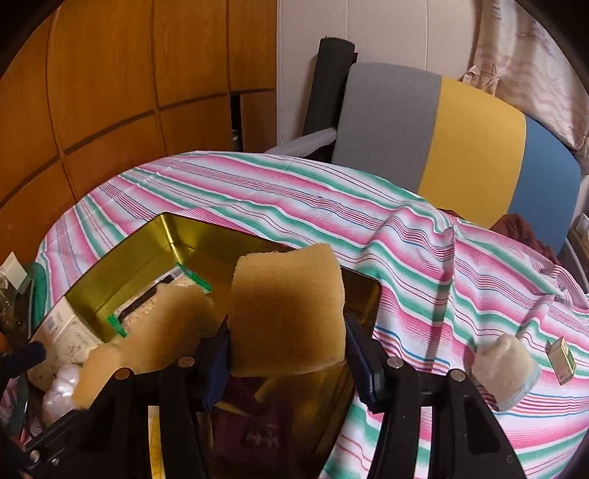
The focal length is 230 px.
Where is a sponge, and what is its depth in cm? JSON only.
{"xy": [285, 321], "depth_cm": 9.4}
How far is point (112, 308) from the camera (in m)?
0.203
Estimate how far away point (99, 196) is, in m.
0.437
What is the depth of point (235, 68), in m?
0.762
